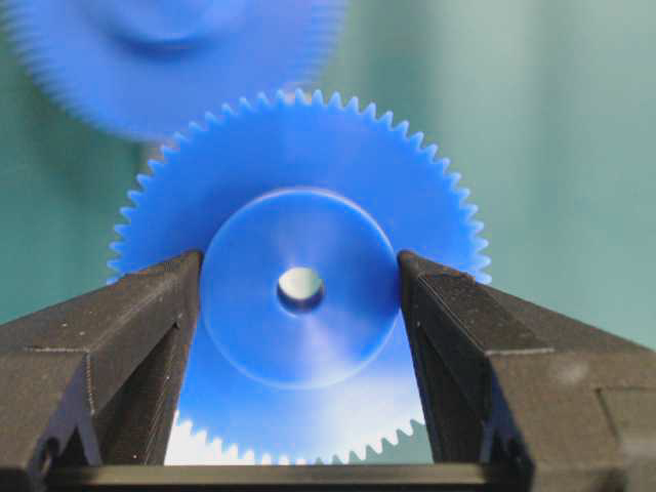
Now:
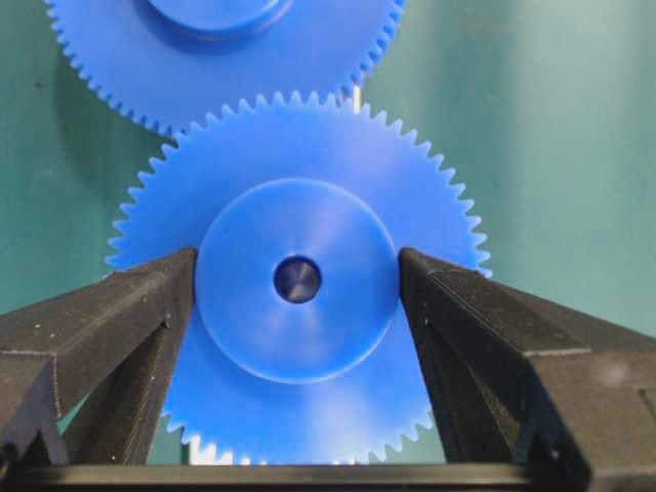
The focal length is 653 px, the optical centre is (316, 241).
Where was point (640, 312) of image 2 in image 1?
hidden
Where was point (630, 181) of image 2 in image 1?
[575, 254]
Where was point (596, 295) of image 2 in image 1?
hidden
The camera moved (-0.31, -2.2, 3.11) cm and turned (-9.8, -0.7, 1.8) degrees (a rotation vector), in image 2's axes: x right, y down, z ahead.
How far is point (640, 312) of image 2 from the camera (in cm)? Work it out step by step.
Same point in image 1: hidden, so can't triangulate
Depth by eye ≈ 23.6 cm
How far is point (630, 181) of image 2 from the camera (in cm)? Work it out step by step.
Same point in image 1: (575, 254)
Lens distortion: small
With the camera's turn undone = (575, 254) rotated by (9.8, 0.7, -1.8) degrees = (586, 133)
Disparity in y = 133 − 181 = -48 px
Pixels from centre = 133 − 241 = -108 px
Depth = (focal length × move down − pixels from centre × move ahead) / disparity = (653 × (-2.2) − (-108) × 3.11) / (-48) = (-1436.6 − (-335.88)) / (-48) = -1100.72 / (-48) = 22.9 cm
